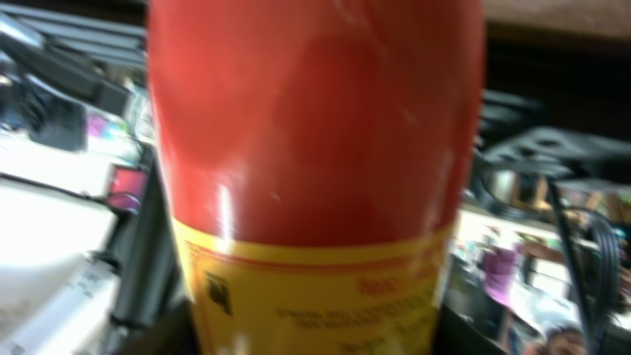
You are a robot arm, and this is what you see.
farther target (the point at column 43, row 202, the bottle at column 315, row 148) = point at column 43, row 202
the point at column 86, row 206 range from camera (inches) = 13.8
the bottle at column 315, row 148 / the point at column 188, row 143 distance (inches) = 1.0
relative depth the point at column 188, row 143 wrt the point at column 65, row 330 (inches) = -12.0
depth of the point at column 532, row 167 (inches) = 6.2
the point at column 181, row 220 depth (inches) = 2.7
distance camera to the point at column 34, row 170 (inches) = 83.8
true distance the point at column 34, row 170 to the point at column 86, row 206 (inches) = 94.7
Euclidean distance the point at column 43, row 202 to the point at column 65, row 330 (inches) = 6.6
